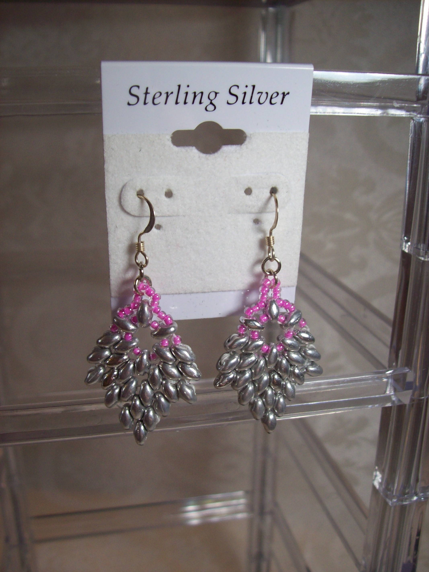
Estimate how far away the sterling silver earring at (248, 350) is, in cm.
12.1
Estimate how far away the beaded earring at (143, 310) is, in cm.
11.5
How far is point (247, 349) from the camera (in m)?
0.116
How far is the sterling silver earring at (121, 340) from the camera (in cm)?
11.5
